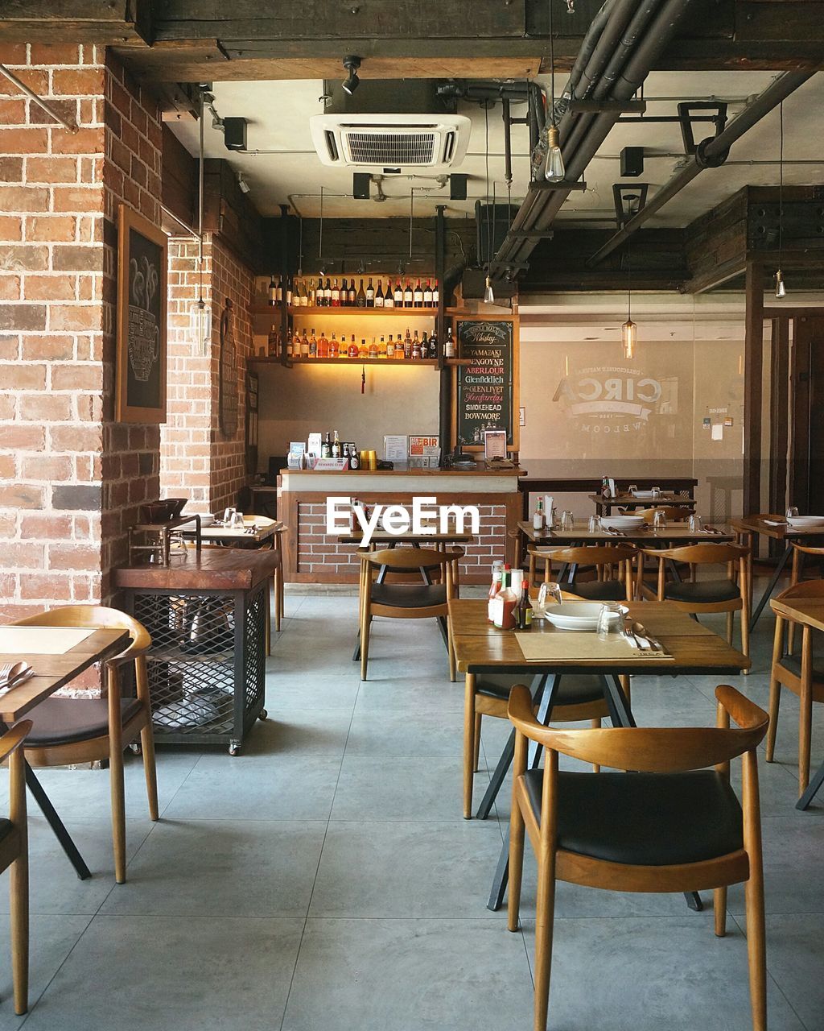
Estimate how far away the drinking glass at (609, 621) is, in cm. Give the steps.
Edge pixels: (606, 603), (606, 636)
Physical size ~ 9.9 cm
Size in pixels = 636 - 603 = 33 px
Focal length ~ 890 px
Distance = focal length * physical size / size in pixels = 890 * 9.9 / 33 = 267.0 cm
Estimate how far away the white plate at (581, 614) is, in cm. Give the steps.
Edge pixels: (543, 615), (627, 615)
Physical size ~ 26.7 cm
Size in pixels = 627 - 543 = 84 px
Distance = focal length * physical size / size in pixels = 890 * 26.7 / 84 = 282.9 cm
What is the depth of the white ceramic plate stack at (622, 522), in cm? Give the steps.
Edge pixels: (600, 522), (644, 523)
Physical size ~ 29.1 cm
Size in pixels = sqrt((644 - 600)**2 + (523 - 522)**2) = 44 px
Distance = focal length * physical size / size in pixels = 890 * 29.1 / 44 = 588.6 cm
